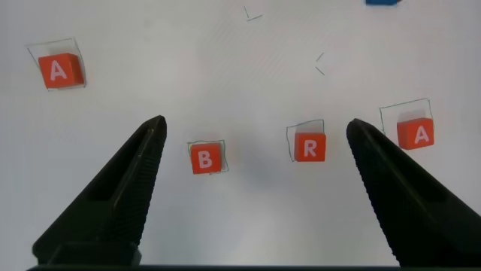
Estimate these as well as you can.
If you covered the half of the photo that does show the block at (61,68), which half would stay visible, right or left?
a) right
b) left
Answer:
a
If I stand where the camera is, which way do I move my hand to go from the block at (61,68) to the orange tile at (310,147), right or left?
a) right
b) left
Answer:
a
